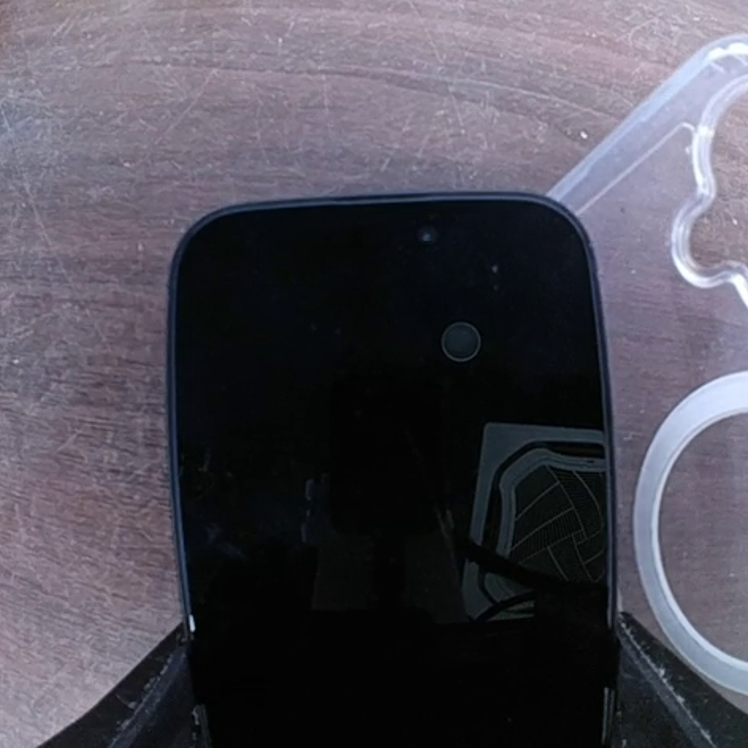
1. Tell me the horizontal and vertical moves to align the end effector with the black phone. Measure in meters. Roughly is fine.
left: 0.00 m and up: 0.03 m
